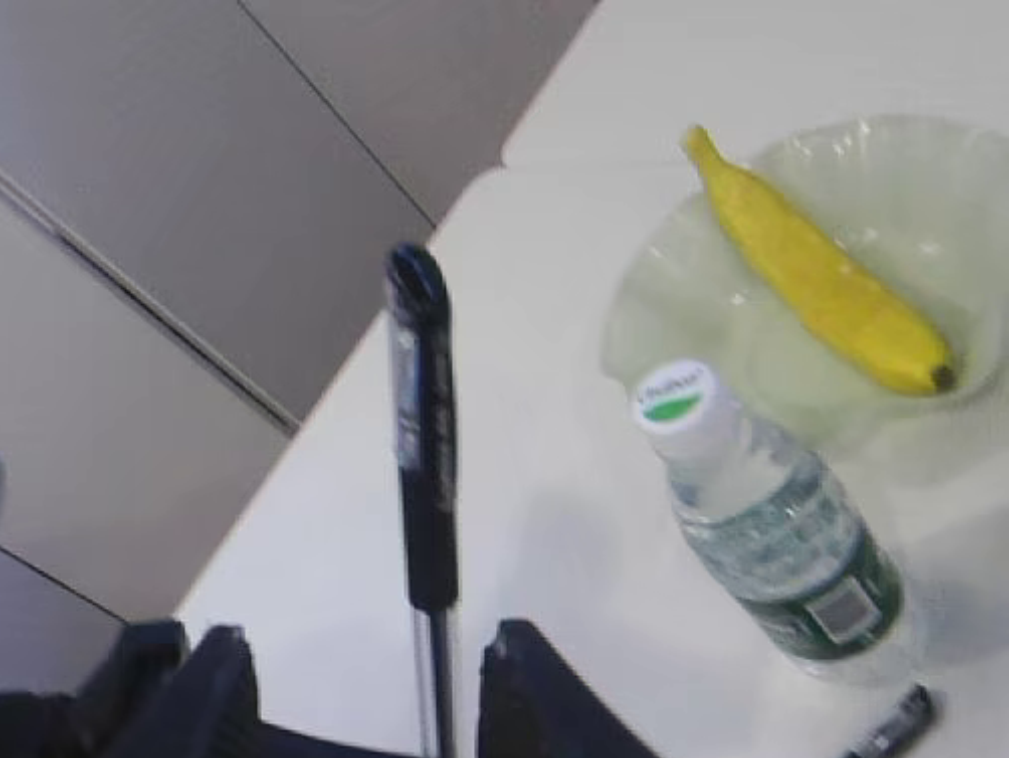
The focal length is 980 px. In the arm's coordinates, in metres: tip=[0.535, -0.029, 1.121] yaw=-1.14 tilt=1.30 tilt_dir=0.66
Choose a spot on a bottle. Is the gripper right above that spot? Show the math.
Bottle: at (770, 521)
Going straight down, the gripper lands: below the picture
Gap right in the picture ≈ 0.010 m
Gap up in the picture ≈ 0.168 m
Picture right, in the arm's axes = (cos(yaw), sin(yaw)) = (cos(-1.14), sin(-1.14)) = (0.418, -0.909)
Picture up, in the arm's axes = (-sin(yaw), cos(yaw)) = (0.909, 0.418)
Move = gap right · picture right + gap up · picture up = 0.010 · (0.418, -0.909) + 0.168 · (0.909, 0.418) = (0.157, 0.061) m
Target = tip + move = (0.535, -0.029) + (0.157, 0.061) = (0.692, 0.032) m
Length of the move = √(0.157² + 0.061²) = 0.168 m
Lined up (within 0.02 m)? 0.168 ≥ 0.02, so no
